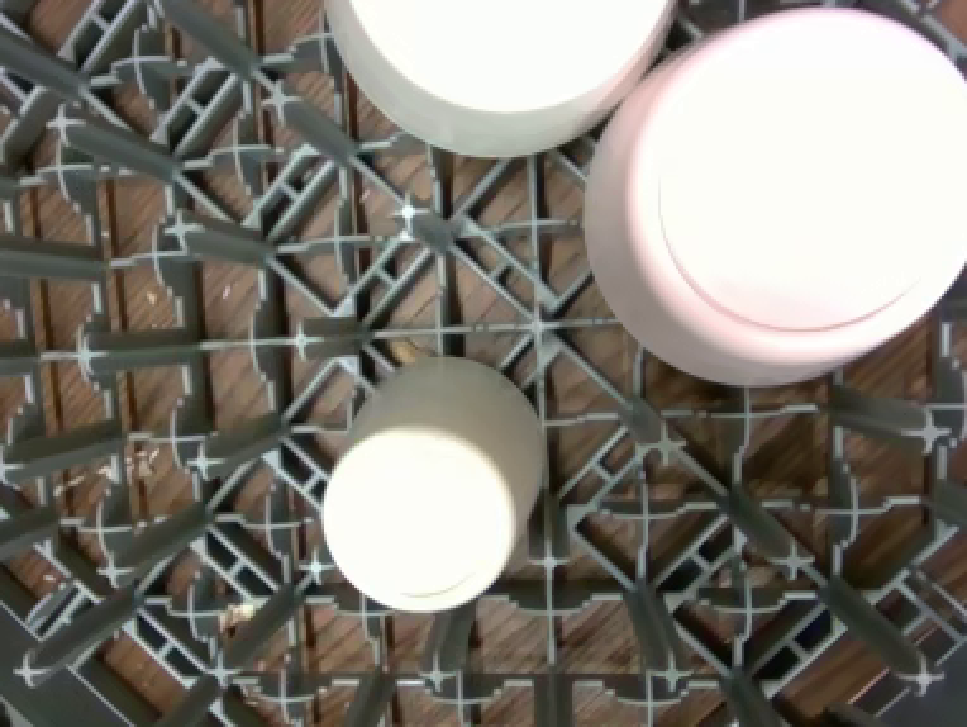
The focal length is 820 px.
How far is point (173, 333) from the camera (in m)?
0.335
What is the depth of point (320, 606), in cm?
36.7
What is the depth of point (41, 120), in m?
0.345
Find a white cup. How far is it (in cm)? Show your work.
Pixel: (441, 469)
Edge pixels: (351, 449), (523, 524)
Size in the image = sqrt((523 - 351)^2 + (524 - 449)^2) = 188 px
Real size: about 5.4 cm
Distance = focal length * real size / size in the image = 820 * 5.4 / 188 = 23.6 cm
